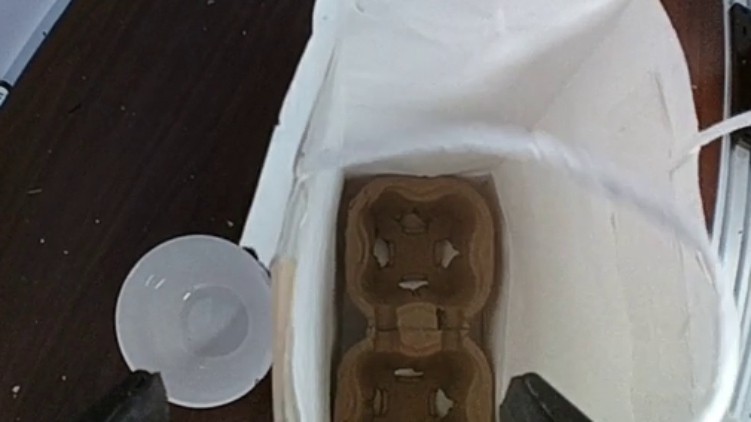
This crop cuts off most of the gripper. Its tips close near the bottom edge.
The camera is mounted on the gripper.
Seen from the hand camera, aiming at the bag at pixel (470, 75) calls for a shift up.
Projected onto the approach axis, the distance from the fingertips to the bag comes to 126 millimetres.
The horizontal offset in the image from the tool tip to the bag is 54 millimetres to the right.
